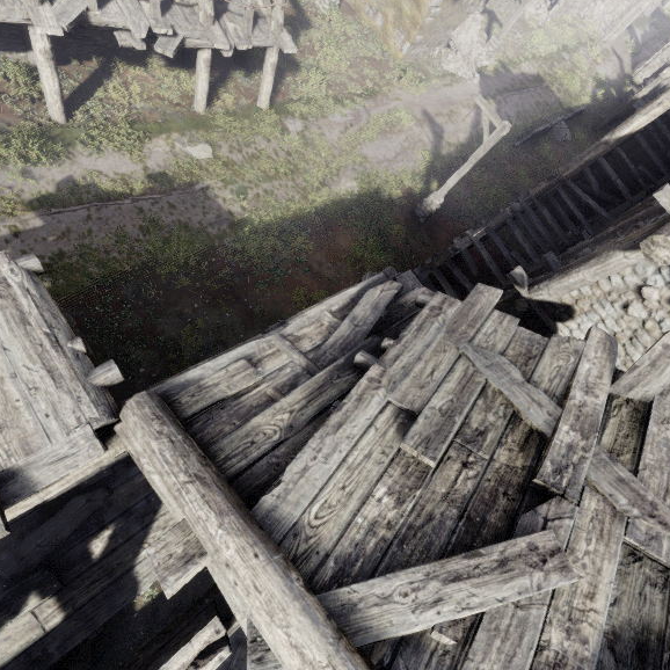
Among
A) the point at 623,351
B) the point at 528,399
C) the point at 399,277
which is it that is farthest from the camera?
the point at 623,351

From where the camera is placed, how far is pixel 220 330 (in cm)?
1070

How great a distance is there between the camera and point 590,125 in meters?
25.3

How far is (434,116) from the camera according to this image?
18754 mm

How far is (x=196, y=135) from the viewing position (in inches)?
502

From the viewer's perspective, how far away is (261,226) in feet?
40.5

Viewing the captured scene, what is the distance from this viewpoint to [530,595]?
2.76 m

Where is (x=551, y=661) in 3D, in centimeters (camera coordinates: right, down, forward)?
(156, 235, 261)

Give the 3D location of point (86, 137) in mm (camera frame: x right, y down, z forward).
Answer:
(-7259, -5783, 11108)

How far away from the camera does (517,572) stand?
2.86 m

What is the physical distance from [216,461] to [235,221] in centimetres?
976

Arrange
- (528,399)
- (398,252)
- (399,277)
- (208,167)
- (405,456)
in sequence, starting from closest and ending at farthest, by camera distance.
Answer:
1. (405,456)
2. (528,399)
3. (399,277)
4. (208,167)
5. (398,252)

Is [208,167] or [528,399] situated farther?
[208,167]

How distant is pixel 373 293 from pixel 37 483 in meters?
4.67

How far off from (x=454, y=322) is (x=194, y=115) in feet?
42.9

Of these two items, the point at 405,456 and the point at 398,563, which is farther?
the point at 405,456

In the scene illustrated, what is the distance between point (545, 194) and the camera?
38.5 feet

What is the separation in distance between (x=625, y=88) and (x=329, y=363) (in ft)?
127

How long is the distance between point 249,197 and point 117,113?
4680 millimetres

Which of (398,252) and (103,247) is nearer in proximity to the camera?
(103,247)

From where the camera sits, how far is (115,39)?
12191 millimetres

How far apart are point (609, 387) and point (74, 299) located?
436 inches

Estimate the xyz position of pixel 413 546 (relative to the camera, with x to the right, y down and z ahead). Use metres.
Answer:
(0.67, 1.81, 3.15)
